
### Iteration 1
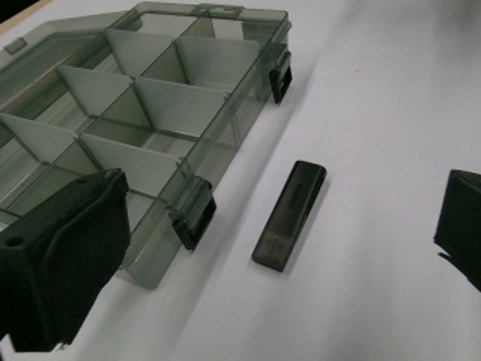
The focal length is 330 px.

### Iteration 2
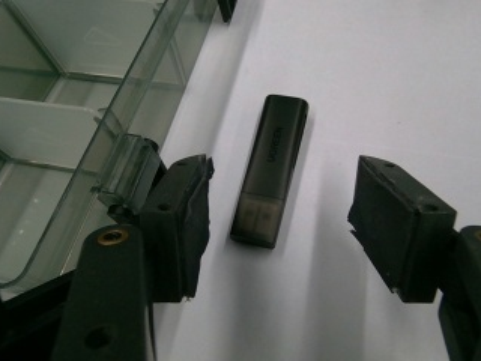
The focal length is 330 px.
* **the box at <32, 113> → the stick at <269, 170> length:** 7.8 centimetres.
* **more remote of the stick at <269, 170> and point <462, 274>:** The stick at <269, 170>.
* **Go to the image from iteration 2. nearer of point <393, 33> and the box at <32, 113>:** The box at <32, 113>.
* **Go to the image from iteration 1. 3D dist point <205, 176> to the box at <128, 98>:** 7.2 centimetres.
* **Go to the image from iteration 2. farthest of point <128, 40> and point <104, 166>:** Point <128, 40>.
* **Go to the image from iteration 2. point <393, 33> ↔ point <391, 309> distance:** 13.2 centimetres.
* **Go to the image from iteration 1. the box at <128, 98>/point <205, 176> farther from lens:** The box at <128, 98>.
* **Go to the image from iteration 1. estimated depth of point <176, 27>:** 26.6 centimetres.
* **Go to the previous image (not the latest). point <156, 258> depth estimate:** 14.9 centimetres.
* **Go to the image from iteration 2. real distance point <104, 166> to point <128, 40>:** 6.6 centimetres.
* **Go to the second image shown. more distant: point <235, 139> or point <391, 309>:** Point <235, 139>.
